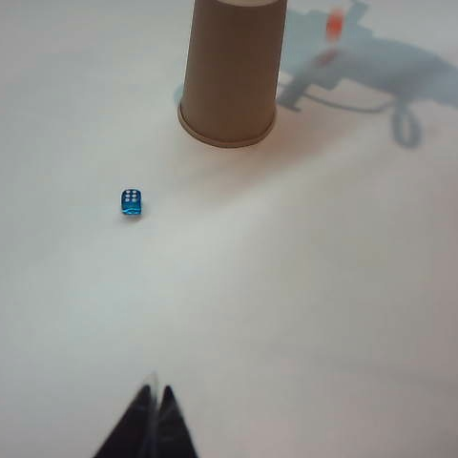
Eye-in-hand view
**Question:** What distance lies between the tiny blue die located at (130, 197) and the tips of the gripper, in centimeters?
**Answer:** 17.9

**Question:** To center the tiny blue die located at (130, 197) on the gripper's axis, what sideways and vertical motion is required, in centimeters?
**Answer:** left by 3.3, down by 3.0

